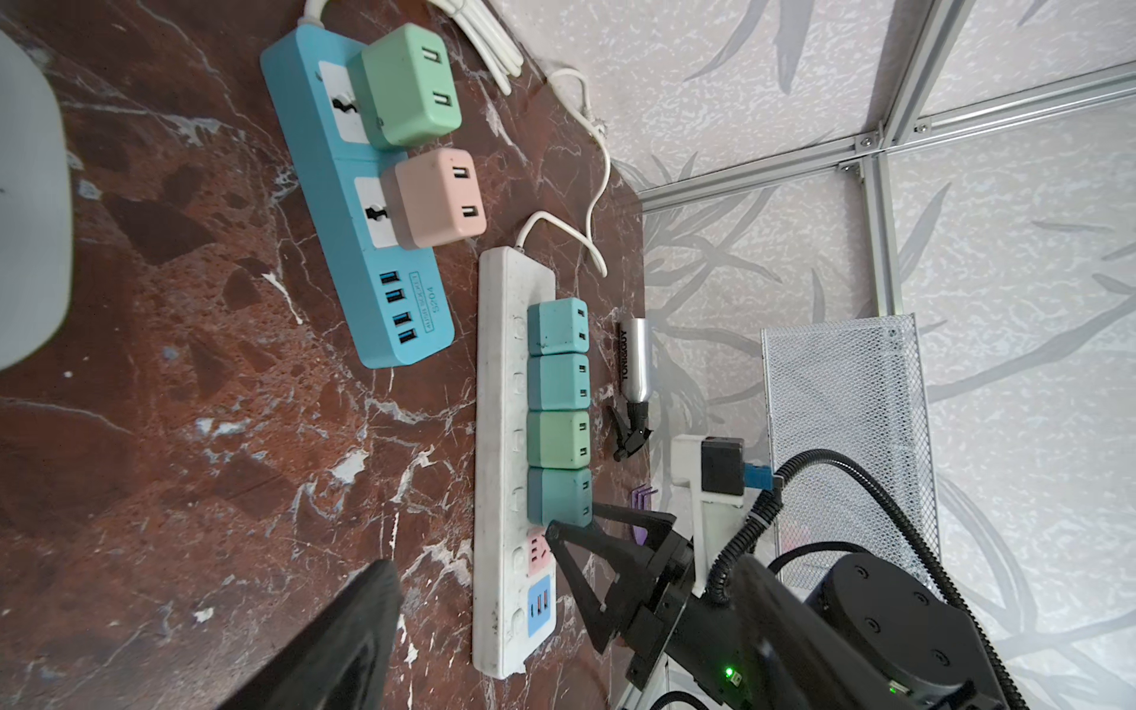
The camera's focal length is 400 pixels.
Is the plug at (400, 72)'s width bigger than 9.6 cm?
No
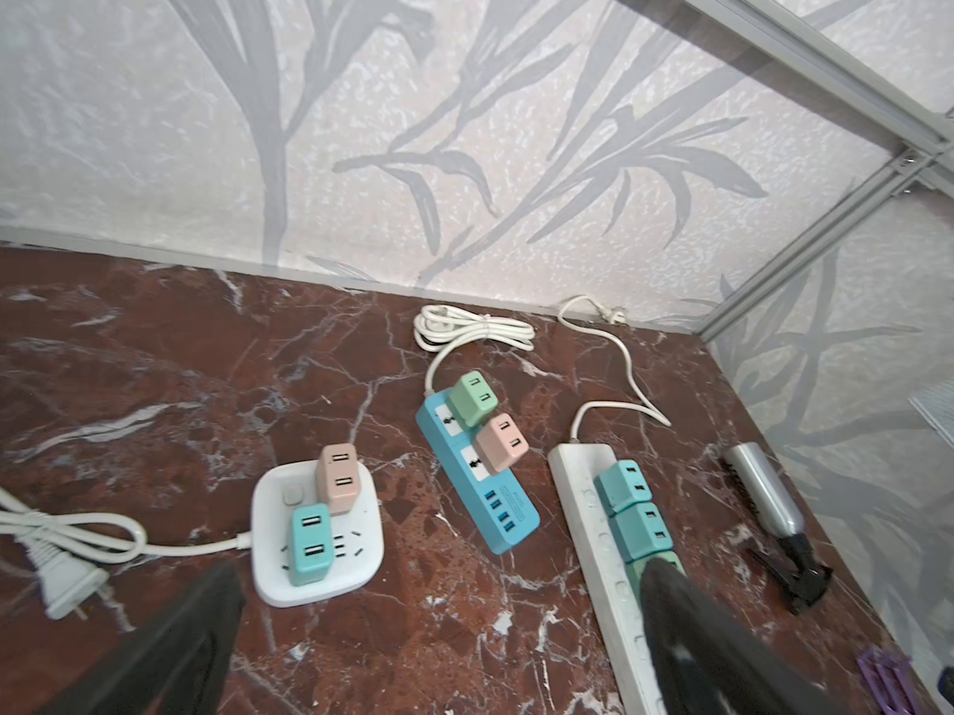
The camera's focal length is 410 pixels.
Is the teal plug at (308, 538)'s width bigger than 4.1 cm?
No
